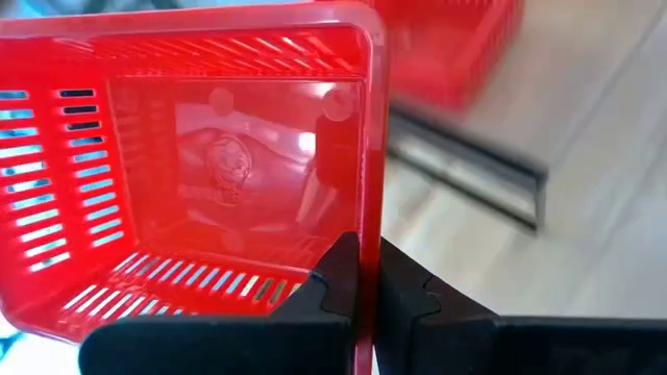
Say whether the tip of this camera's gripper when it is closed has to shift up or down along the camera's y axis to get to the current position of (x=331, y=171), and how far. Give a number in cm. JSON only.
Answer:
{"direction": "up", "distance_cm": 2.8}

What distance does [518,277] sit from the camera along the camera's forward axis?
318 mm

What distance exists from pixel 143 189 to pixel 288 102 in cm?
10.6

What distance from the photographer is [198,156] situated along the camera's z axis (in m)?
0.185

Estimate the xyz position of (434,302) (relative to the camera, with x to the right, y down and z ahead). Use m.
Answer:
(0.018, 0.021, 0.063)

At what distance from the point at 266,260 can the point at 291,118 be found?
8.0cm

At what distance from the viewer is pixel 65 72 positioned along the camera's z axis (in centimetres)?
17.0

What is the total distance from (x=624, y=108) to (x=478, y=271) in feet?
0.689

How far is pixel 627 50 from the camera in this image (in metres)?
0.337

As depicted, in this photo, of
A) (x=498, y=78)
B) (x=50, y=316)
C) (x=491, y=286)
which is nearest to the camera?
(x=50, y=316)

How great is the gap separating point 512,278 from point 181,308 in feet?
0.953

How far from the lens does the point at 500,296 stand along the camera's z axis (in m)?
0.320

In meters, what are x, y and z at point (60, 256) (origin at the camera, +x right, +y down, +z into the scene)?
(-0.142, 0.034, 0.172)

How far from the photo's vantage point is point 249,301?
0.547 feet

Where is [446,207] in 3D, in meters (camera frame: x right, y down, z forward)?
(0.121, 0.019, 0.370)

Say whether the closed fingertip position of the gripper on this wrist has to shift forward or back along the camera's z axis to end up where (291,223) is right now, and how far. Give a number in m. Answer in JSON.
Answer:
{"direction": "forward", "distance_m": 0.069}

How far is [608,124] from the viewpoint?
324 mm

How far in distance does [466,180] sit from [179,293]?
1.000 ft

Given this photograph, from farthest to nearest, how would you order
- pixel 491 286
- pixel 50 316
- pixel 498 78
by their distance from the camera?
pixel 498 78 > pixel 491 286 > pixel 50 316

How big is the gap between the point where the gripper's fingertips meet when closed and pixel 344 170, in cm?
6.3

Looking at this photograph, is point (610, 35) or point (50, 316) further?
point (610, 35)

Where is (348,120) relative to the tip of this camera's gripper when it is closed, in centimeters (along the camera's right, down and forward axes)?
(-0.4, -5.2, 4.9)

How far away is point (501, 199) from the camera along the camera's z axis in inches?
13.64

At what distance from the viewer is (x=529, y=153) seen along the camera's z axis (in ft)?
1.145

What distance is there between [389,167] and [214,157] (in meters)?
0.270

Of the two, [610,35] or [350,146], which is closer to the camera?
[350,146]

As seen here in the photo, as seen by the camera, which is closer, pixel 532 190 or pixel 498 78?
pixel 532 190
